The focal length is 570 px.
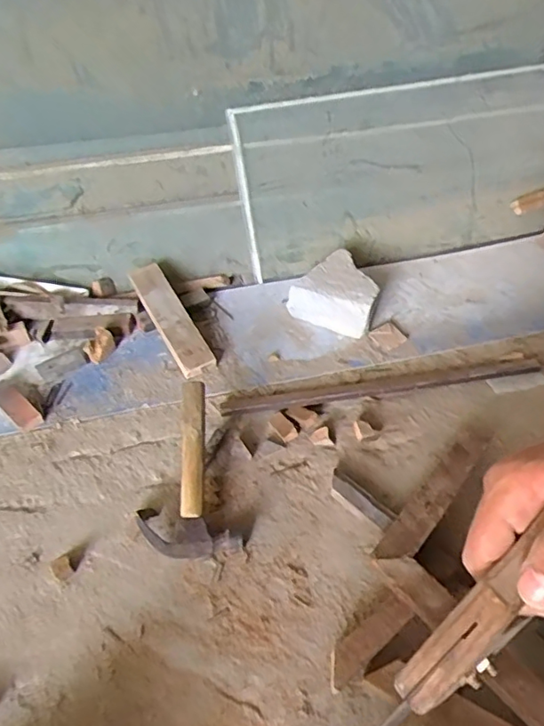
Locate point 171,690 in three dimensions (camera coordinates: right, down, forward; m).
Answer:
(-0.105, 0.342, 0.596)

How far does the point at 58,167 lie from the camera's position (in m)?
0.91

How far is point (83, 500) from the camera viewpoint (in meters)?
0.73

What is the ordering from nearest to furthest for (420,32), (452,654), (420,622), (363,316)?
(452,654)
(420,622)
(363,316)
(420,32)

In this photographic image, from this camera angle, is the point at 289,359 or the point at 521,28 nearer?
the point at 289,359

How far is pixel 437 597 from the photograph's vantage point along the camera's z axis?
0.61 metres

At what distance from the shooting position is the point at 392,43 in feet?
3.20

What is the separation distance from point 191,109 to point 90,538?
0.68 m

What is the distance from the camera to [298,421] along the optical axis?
804 millimetres

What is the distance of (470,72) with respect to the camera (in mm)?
1022

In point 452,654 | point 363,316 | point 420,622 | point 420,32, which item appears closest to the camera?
point 452,654

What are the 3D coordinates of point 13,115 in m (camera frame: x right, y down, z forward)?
(-0.378, -0.362, 0.835)

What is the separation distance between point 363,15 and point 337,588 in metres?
0.89

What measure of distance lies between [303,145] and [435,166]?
254 millimetres

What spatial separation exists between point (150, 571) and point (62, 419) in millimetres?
263

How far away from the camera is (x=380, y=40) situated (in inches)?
38.25

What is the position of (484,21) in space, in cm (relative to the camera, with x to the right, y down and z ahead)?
(36.9, -59.1, 98.9)

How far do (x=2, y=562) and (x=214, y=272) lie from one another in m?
0.55

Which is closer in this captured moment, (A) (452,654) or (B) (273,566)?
(A) (452,654)

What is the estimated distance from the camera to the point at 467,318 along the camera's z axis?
0.96 meters

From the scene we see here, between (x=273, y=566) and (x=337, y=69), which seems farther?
(x=337, y=69)

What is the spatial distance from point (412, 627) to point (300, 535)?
165 mm

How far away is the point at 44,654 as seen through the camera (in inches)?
24.29
